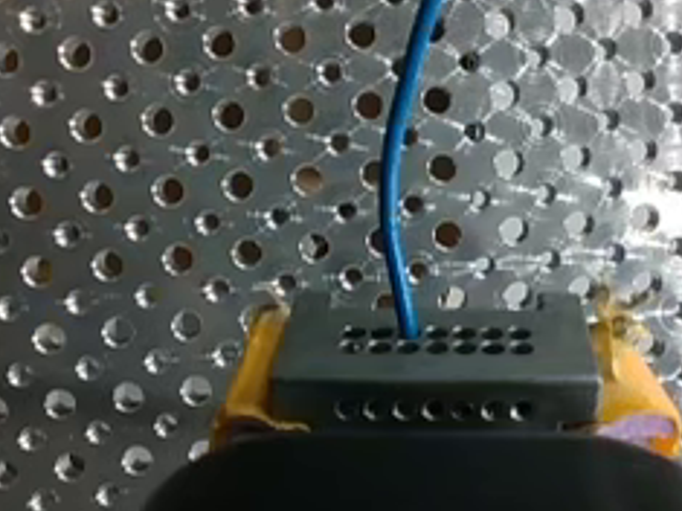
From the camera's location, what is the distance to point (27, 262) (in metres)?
0.265

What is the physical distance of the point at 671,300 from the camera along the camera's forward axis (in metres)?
0.257

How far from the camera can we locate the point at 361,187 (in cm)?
25.7

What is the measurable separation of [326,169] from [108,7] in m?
0.074

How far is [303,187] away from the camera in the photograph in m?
0.259

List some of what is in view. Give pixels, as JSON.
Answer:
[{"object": "blue cable", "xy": [393, 152]}, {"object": "black connector", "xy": [430, 358]}]

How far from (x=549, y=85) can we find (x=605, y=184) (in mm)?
34

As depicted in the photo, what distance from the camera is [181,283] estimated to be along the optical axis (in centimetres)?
26.3

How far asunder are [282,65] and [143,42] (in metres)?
0.039

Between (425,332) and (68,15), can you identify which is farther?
(68,15)

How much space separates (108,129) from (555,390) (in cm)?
18.1

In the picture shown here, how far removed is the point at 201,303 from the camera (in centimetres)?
26.3

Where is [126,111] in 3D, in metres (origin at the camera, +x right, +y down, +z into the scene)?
(-0.060, -0.041, 0.257)

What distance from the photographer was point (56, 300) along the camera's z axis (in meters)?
0.265

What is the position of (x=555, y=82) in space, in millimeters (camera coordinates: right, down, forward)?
(62, -50, 250)

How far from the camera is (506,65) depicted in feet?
0.821

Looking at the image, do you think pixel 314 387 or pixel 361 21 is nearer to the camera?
pixel 314 387
